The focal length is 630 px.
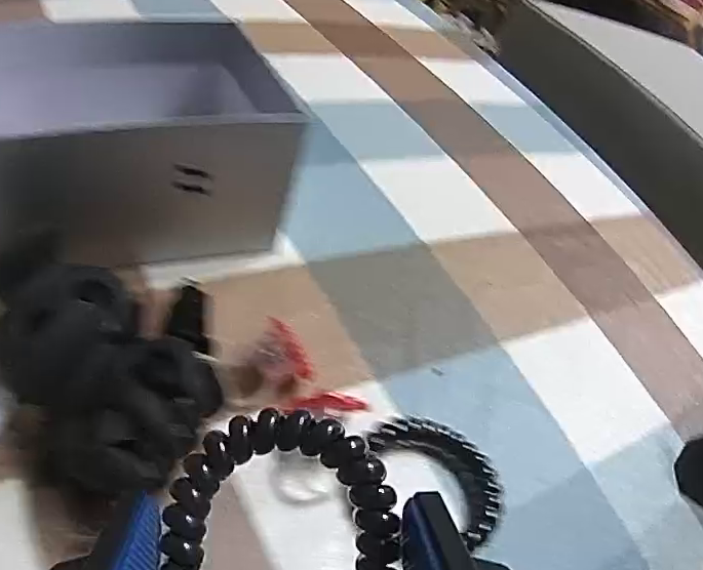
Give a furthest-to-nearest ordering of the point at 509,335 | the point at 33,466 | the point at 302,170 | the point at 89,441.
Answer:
1. the point at 302,170
2. the point at 509,335
3. the point at 33,466
4. the point at 89,441

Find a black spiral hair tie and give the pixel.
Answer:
(278, 544)

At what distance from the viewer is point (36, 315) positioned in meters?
0.172

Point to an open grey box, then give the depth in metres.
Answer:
[41, 187], 0.188 metres

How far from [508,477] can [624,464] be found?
59 millimetres

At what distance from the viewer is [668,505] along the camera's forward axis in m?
0.225

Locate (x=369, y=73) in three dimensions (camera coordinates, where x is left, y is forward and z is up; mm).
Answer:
(-15, 420, 146)

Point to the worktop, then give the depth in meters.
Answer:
(483, 289), 0.283 meters

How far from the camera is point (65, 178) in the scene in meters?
0.190

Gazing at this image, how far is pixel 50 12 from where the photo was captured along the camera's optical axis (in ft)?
1.264

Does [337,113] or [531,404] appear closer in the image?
[531,404]

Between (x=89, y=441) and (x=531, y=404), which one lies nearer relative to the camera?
(x=89, y=441)

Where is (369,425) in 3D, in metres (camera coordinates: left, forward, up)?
(-0.007, 0.212, -0.048)

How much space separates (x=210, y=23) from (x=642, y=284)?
10.39 inches

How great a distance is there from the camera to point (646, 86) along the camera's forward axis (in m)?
0.459

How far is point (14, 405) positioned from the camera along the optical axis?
177 mm

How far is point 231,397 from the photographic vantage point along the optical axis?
20.4 centimetres

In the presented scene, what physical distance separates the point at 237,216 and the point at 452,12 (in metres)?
1.829

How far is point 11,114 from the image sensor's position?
25.4 cm

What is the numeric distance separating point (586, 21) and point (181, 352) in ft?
1.874
